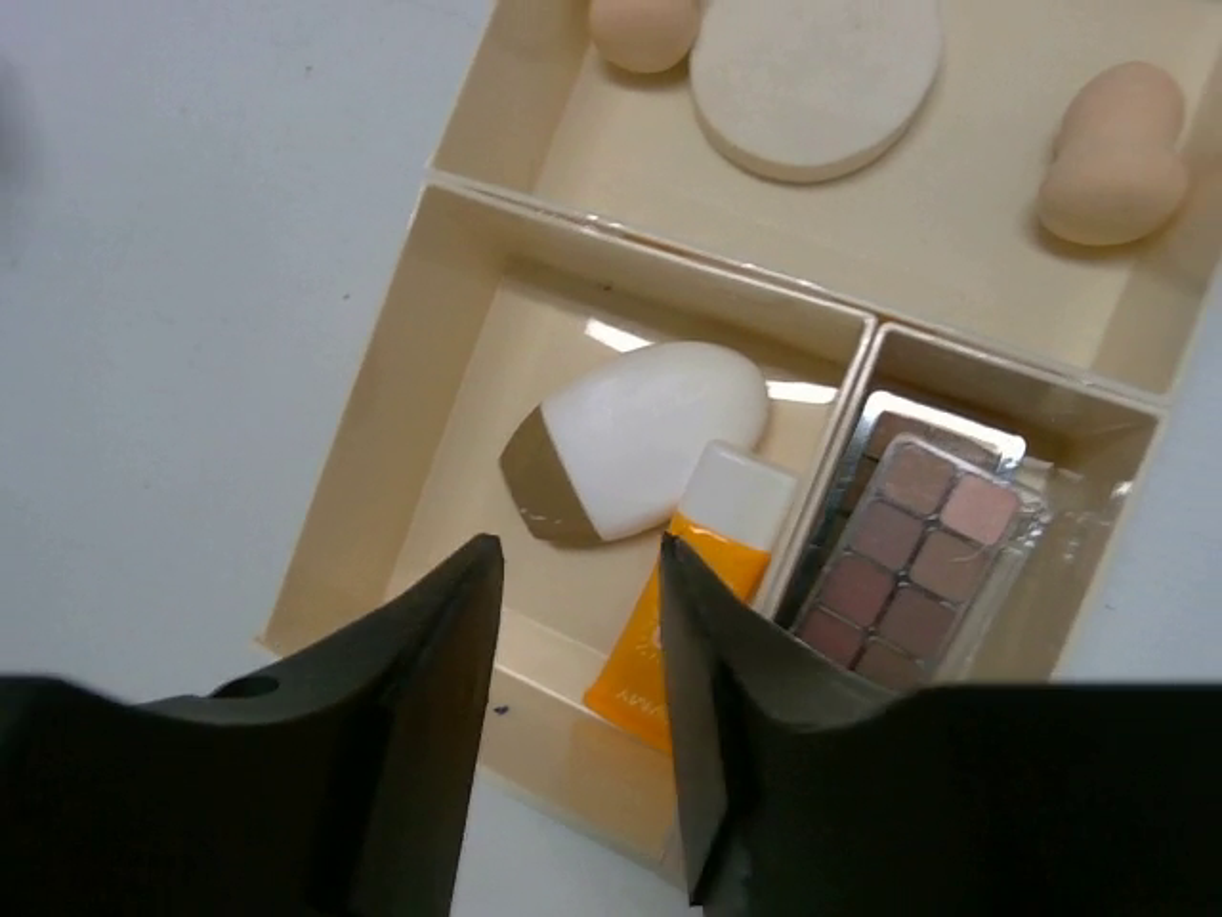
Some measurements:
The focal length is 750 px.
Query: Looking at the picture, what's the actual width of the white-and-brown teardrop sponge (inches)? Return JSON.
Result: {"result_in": 2.2}
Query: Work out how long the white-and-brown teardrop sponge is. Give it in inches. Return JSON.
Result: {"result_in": 4.0}
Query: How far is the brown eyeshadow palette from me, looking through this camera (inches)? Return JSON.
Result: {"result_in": 9.6}
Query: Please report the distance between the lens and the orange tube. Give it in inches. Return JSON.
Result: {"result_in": 10.4}
